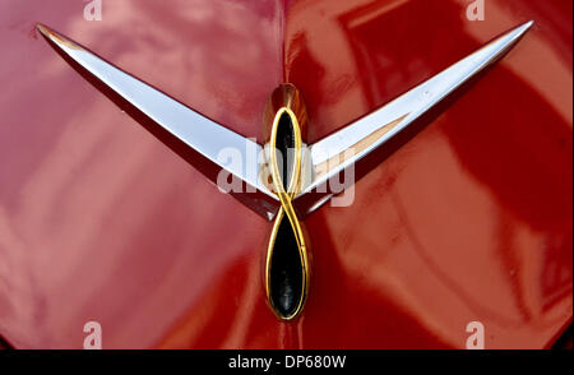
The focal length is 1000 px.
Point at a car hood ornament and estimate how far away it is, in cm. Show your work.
Pixel: (286, 137)
Endpoints: (45, 37), (496, 60)
Apparent size = sqrt((496 - 45)^2 + (60 - 37)^2) = 452 px
Physical size ≈ 33.1 cm
Depth = focal length * physical size / apparent size = 1000 * 33.1 / 452 = 73.2 cm
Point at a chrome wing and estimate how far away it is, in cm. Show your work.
Pixel: (389, 123)
Endpoints: (295, 199), (532, 23)
Apparent size = sqrt((532 - 295)^2 + (199 - 23)^2) = 295 px
Physical size ≈ 21.7 cm
Depth = focal length * physical size / apparent size = 1000 * 21.7 / 295 = 73.6 cm
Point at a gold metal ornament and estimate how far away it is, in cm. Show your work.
Pixel: (286, 220)
Endpoints: (286, 84), (286, 319)
Apparent size = 319 - 84 = 235 px
Physical size ≈ 16.8 cm
Depth = focal length * physical size / apparent size = 1000 * 16.8 / 235 = 71.5 cm
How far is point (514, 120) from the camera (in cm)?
72.7
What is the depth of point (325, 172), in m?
0.726
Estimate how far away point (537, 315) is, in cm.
71.8
